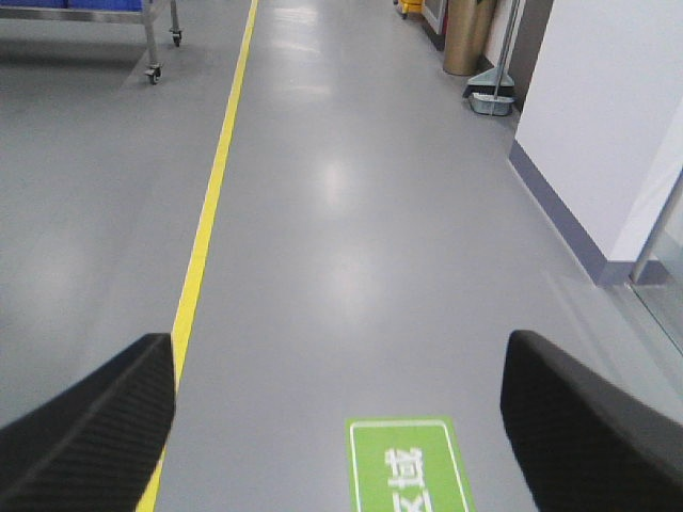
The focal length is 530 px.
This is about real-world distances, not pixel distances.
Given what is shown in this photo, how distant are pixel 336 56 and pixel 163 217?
221.6 centimetres

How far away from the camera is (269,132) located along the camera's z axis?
2.68m

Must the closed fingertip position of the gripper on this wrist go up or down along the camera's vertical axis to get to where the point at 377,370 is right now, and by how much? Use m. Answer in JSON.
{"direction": "down", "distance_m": 0.286}

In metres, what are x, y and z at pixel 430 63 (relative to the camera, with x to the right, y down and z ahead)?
(0.647, -1.260, 3.795)

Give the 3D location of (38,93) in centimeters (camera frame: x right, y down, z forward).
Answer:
(-163.3, -79.1, 288.1)

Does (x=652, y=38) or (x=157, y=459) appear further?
(x=652, y=38)

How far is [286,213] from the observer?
6.908 feet

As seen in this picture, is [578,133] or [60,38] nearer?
[578,133]

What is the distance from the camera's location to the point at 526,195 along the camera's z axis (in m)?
2.37

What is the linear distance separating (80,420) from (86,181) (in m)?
2.35

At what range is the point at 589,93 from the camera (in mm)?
1957

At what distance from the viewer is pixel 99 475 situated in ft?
0.28

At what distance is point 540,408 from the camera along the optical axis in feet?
0.34

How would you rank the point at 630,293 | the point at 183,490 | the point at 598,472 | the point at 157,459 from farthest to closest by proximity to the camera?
1. the point at 630,293
2. the point at 183,490
3. the point at 157,459
4. the point at 598,472

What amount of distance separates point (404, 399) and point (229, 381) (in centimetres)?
50.7

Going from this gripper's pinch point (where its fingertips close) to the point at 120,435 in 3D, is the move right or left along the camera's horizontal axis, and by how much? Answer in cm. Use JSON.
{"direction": "left", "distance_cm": 3.9}

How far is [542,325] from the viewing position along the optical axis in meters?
1.63

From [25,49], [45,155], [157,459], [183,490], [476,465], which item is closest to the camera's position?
[157,459]

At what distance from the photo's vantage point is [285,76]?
335.6 cm

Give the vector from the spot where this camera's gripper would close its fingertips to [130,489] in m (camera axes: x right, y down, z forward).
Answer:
(-0.039, 0.016, -0.022)

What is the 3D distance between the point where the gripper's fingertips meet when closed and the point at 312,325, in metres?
1.52

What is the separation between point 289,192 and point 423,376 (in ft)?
3.90

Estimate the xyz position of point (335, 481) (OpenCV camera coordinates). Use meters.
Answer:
(-0.009, 0.477, 1.040)

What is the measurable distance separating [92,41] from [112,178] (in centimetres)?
194.3

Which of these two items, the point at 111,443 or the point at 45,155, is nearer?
the point at 111,443

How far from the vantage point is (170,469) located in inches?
48.35

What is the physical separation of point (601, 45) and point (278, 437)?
1.70m
